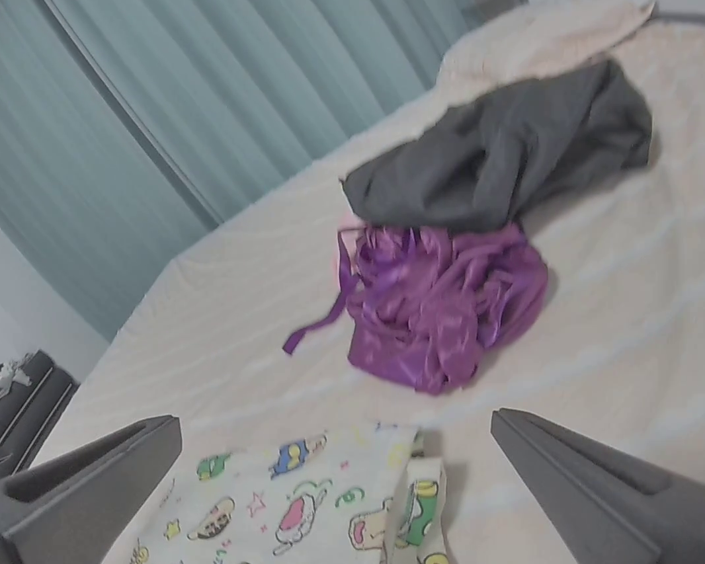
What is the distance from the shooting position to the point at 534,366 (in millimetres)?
257

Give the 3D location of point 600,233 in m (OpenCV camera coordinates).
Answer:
(0.247, -0.043, 0.297)

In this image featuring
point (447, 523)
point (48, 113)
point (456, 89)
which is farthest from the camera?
point (48, 113)

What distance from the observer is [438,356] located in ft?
0.909

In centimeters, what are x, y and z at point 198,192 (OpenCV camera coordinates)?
(-80.5, -46.0, 165.0)

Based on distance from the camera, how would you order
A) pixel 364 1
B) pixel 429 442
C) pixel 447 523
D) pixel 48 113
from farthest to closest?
pixel 48 113, pixel 364 1, pixel 429 442, pixel 447 523

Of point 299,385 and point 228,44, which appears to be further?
point 228,44

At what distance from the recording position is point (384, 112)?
1.429 metres

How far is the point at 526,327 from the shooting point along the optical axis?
285 mm

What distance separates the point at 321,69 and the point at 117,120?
1.086 metres

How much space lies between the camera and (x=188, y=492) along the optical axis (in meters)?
0.309

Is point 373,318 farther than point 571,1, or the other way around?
point 571,1

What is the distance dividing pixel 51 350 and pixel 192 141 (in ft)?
6.139

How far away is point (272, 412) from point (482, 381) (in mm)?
245

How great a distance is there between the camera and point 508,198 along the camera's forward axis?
31.0 centimetres

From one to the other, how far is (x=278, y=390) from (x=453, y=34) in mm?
1663

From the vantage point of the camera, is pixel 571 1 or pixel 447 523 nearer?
pixel 447 523

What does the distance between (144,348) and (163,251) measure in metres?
1.188

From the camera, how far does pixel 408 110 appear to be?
1.097 metres

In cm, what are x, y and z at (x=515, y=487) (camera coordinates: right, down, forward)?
(11.0, 13.9, 20.3)

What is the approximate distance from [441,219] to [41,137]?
7.516 feet

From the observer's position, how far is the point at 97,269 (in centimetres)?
193.8

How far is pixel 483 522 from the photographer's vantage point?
19.8cm
